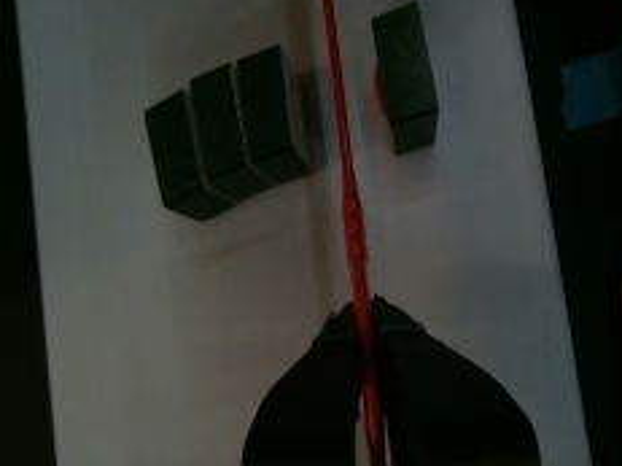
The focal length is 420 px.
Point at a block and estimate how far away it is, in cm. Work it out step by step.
Position in the image: (405, 68)
Edge pixels: (384, 82), (431, 73)
Size in pixels = sqrt((431 - 384)^2 + (82 - 73)^2) = 48 px
Physical size ≈ 1.9 cm
Distance from the camera = focal length * physical size / size in pixels = 420 * 1.9 / 48 = 16.6 cm
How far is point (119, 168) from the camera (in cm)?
23.5
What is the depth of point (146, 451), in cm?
22.4
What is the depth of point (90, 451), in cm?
23.0
